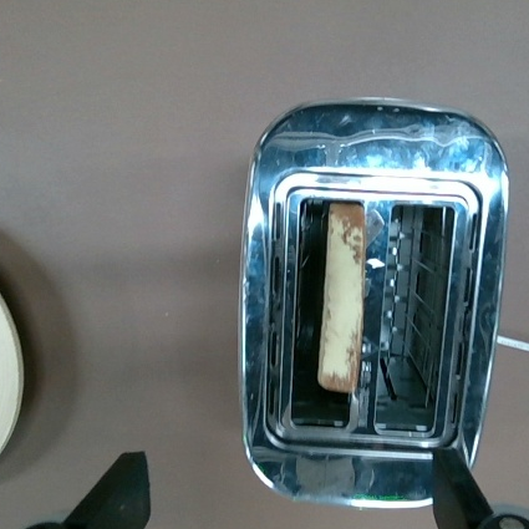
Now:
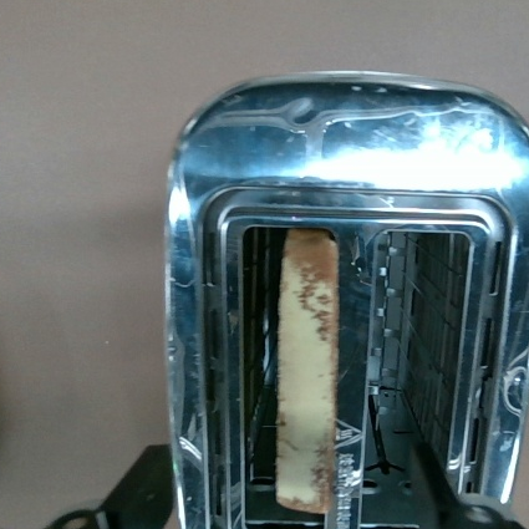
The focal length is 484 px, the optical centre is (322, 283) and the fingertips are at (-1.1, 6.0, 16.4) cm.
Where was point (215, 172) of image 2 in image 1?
[285, 161]
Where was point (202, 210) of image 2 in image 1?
[272, 188]
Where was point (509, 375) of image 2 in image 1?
[482, 307]
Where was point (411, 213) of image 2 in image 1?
[415, 192]
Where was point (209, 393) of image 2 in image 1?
[270, 318]
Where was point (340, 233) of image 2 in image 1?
[367, 204]
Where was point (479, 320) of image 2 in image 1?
[462, 269]
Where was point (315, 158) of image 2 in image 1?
[351, 153]
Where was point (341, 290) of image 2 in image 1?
[367, 239]
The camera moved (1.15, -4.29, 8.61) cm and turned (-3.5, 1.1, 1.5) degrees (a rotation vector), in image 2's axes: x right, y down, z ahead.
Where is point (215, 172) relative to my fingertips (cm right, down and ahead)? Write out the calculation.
Same point in image 1: (285, 161)
Lens distortion: small
With the camera's turn undone = (285, 161) rotated by (3.5, -1.1, -1.5) degrees = (271, 130)
Shift in x = 271 - 215 = 56 px
Pixels from centre = 271 - 322 = -51 px
Depth = (focal length * move right - pixels from centre * move ahead) / shift = (484 * 1.15 - (-51) * 8.61) / 56 = (556.6 - (-439.11)) / 56 = 995.71 / 56 = 17.8 cm
Right of the camera = (x - centre x) * depth / focal length = (215 - 322) * 17.8 / 484 = -3.9 cm
Down from the camera = (y - centre y) * depth / focal length = (172 - 283) * 17.8 / 484 = -4.1 cm
Offset = (right, down, depth) - fingertips = (-3.9, -4.1, 17.8) - (-1.1, 6.0, 16.4) = (-2.8, -10.1, 1.4) cm
Between the fingers? no
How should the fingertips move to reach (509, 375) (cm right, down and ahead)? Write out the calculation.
Same point in image 1: (482, 307)
Lens distortion: small
With the camera's turn undone = (482, 307) rotated by (3.5, -1.1, -1.5) degrees = (472, 273)
Shift in y = 273 - 375 = -102 px
Pixels from centre = 273 - 283 = -10 px
Depth = (focal length * move down - pixels from centre * move ahead) / shift = (484 * (-4.29) - (-10) * 8.61) / (-102) = (-2076.36 - (-86.1)) / (-102) = -1990.26 / (-102) = 19.5 cm
Right of the camera = (x - centre x) * depth / focal length = (509 - 322) * 19.5 / 484 = 7.5 cm
Down from the camera = (y - centre y) * depth / focal length = (375 - 283) * 19.5 / 484 = 3.7 cm
Offset = (right, down, depth) - fingertips = (7.5, 3.7, 19.5) - (-1.1, 6.0, 16.4) = (8.6, -2.3, 3.1) cm
Between the fingers? no
